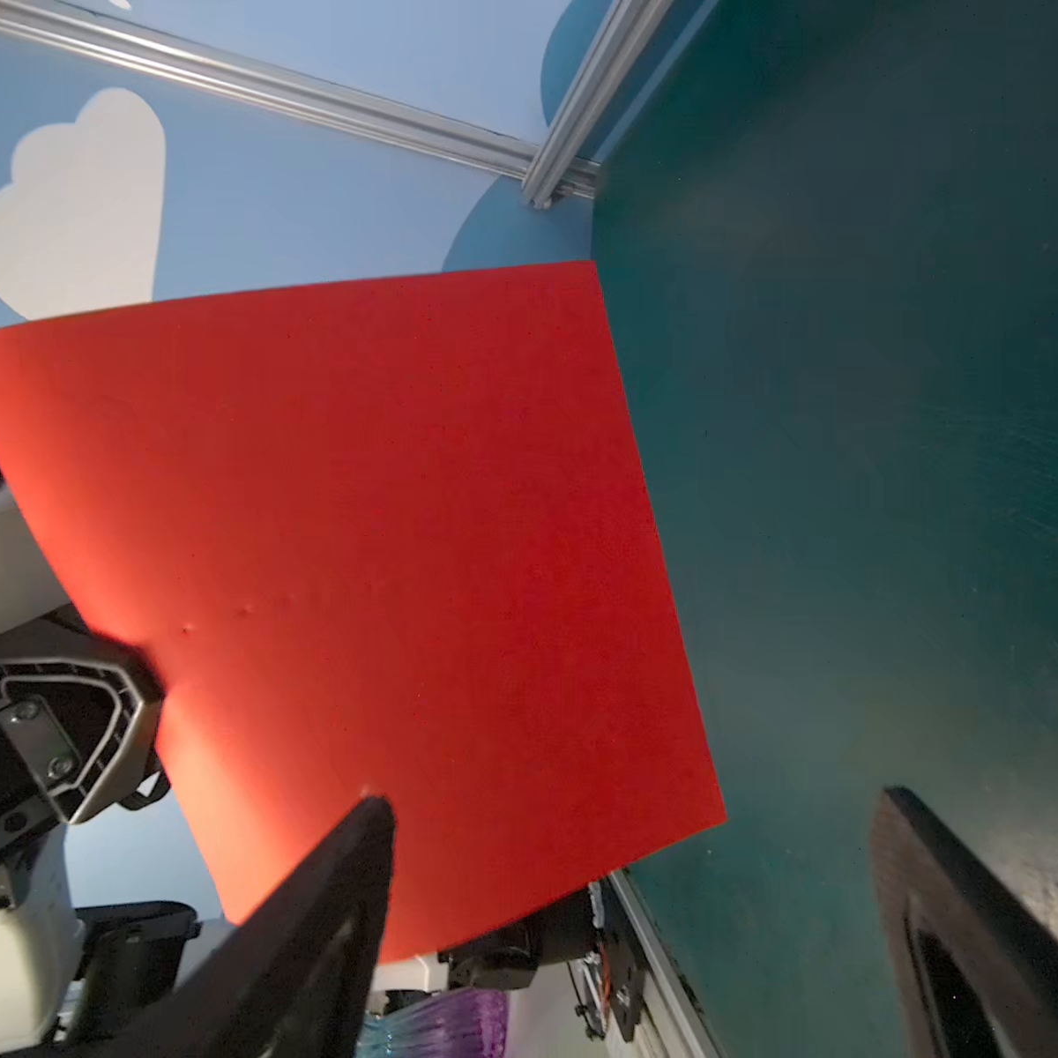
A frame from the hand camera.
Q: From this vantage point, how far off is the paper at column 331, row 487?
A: 16.3 cm
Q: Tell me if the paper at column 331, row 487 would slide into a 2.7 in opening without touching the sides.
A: no
